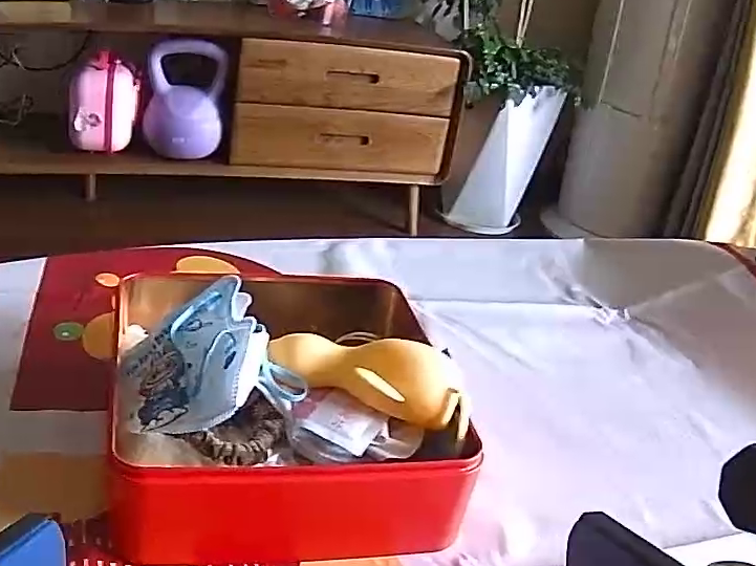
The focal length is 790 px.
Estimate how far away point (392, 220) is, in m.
1.884
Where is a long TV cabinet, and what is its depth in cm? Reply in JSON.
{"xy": [168, 21], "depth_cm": 151.9}
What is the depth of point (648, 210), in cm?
182.8
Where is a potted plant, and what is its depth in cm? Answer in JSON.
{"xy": [514, 53], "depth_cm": 166.8}
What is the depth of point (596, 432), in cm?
49.2
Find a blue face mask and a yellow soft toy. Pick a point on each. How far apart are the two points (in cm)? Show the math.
Blue face mask: pixel (191, 365), depth ≈ 38.3 cm
Yellow soft toy: pixel (378, 373), depth ≈ 38.2 cm
Offset in the image plane ≈ 9.1 cm
Depth offset = 38.3 - 38.2 = 0.1 cm
Straight-line distance = √(offset in the image plane² + depth offset²) = √(9.1² + 0.1²) = 9.1 cm
